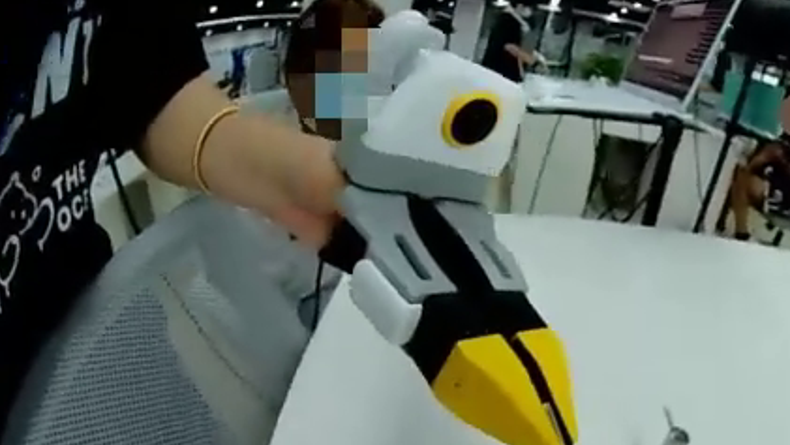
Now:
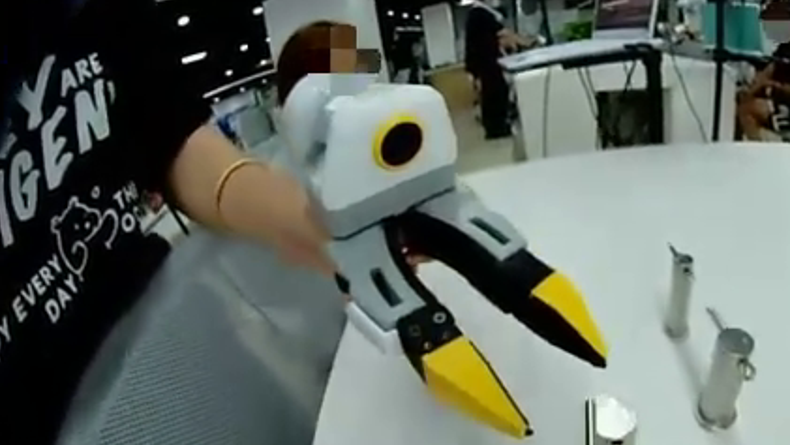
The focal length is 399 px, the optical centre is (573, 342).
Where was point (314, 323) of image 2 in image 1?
[255, 365]
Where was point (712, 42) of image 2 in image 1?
[727, 111]
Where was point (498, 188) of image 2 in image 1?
hidden
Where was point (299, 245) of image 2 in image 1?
moved
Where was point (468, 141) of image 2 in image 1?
hidden
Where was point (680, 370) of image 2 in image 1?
out of view
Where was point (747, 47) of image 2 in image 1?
[761, 126]
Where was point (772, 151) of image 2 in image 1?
[768, 258]
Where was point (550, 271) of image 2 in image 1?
moved
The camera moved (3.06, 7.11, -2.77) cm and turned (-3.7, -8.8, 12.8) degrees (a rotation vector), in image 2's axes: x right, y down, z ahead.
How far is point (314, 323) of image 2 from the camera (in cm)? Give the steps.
Same point in image 1: (255, 365)
Lens distortion: too large to triangulate
Estimated depth ≈ 31.3 cm
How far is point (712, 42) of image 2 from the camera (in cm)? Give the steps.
Same point in image 1: (727, 111)
Lens distortion: too large to triangulate
Estimated depth ≈ 134.6 cm
